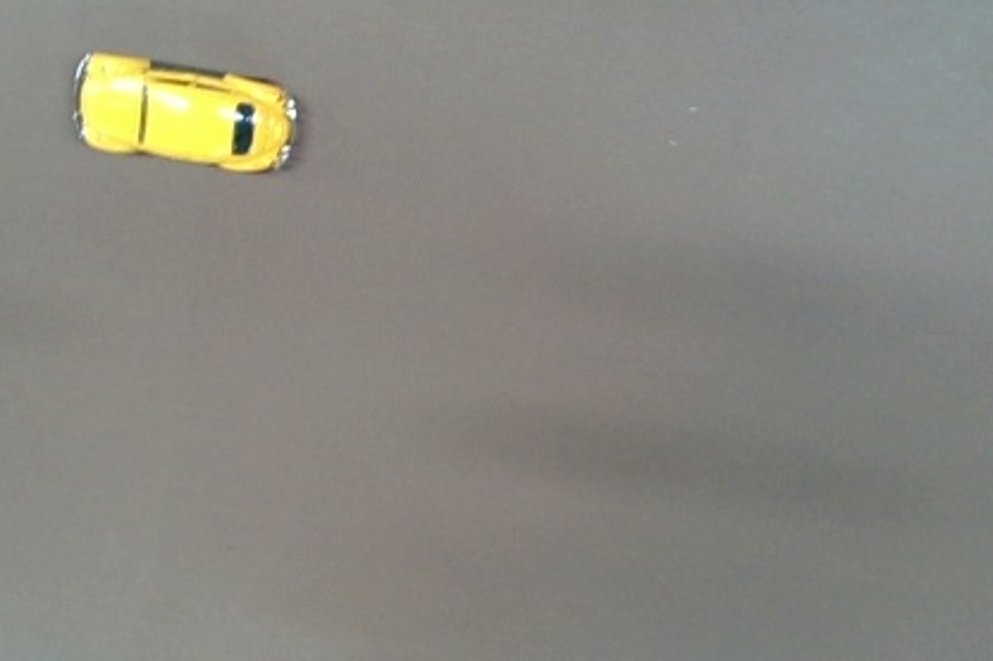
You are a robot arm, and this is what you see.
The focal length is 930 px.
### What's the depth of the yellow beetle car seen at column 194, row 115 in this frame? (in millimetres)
449 millimetres.

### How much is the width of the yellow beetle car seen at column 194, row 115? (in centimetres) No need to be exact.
5 centimetres.

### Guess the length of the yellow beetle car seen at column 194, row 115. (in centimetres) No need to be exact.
11 centimetres.

